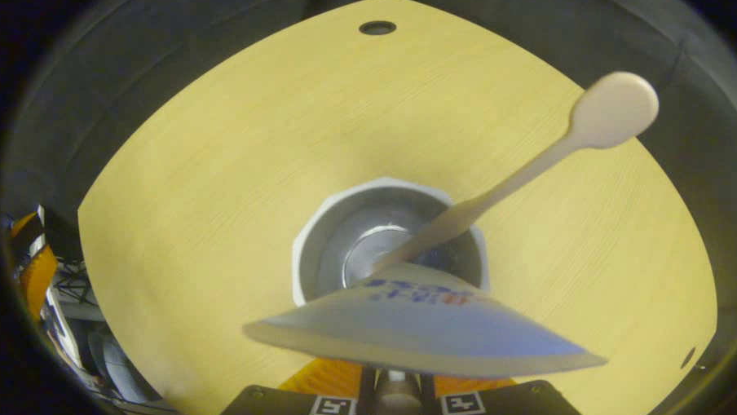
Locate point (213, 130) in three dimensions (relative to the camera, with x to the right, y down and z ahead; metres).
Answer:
(-0.207, -0.114, 0.288)

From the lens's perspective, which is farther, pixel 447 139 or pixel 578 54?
pixel 578 54

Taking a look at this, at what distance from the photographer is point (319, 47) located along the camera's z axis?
0.33 m

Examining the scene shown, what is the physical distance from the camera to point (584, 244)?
198 millimetres

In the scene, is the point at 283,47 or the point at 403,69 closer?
the point at 403,69

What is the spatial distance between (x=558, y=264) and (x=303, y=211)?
0.25 meters

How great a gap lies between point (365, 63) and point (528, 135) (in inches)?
9.20

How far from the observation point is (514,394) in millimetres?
49

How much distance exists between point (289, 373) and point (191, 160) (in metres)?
0.30

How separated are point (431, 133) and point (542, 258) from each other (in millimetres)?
179

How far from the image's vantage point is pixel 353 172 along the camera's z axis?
243 millimetres

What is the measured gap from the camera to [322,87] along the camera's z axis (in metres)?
0.29

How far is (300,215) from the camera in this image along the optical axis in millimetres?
233

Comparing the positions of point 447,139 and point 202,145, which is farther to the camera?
point 202,145

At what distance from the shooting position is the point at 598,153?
0.758 ft

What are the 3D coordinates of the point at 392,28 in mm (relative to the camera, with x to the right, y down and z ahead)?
(30, -337, 338)

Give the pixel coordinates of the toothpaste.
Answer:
(425, 323)

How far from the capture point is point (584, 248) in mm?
196
